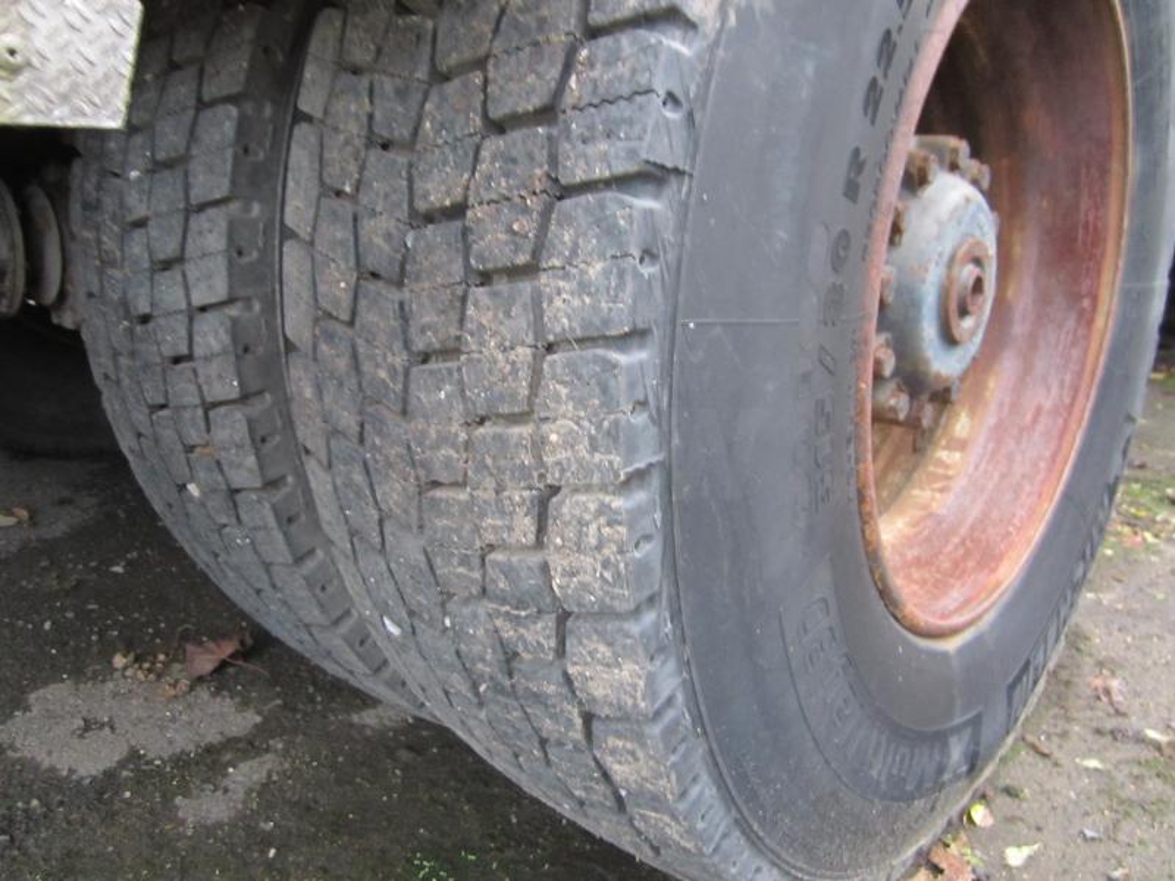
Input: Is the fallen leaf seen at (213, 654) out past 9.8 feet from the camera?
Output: no
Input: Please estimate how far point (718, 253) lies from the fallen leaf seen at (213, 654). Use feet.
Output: about 2.8 feet
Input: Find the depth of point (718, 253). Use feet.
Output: about 3.8 feet
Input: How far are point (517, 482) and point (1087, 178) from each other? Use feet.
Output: about 2.5 feet
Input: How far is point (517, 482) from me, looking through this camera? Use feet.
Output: about 3.9 feet
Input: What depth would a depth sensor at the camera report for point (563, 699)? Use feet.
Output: about 4.1 feet
